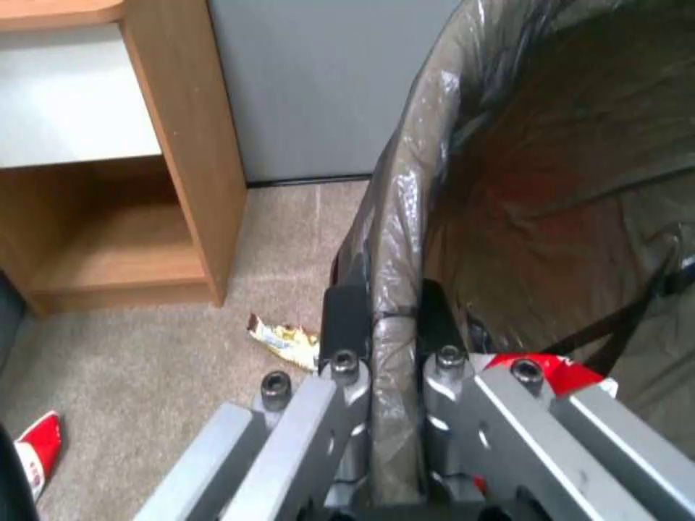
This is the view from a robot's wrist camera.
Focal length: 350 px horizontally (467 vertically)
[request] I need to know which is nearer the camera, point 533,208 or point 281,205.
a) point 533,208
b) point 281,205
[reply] a) point 533,208
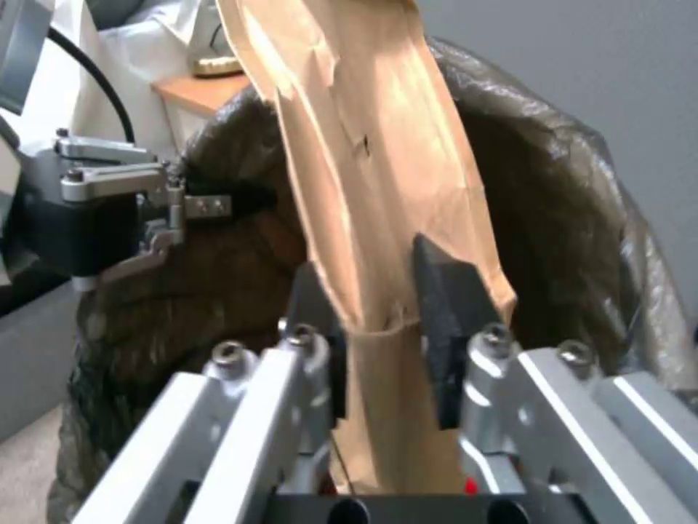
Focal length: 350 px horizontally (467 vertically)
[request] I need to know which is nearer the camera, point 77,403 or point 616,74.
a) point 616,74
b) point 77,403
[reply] b) point 77,403
